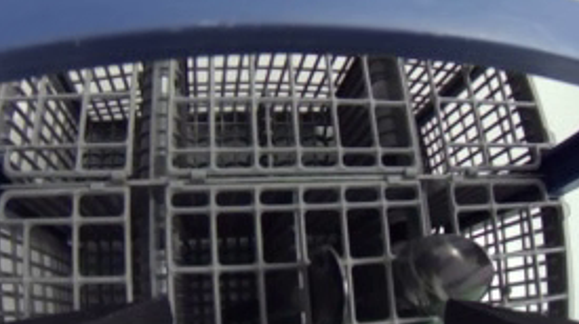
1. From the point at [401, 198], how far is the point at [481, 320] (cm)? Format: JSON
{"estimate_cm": 8.2}
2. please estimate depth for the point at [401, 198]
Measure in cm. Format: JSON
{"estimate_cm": 16.7}
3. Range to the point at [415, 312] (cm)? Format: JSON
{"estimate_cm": 15.1}
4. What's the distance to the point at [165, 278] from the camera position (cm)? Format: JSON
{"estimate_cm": 14.4}
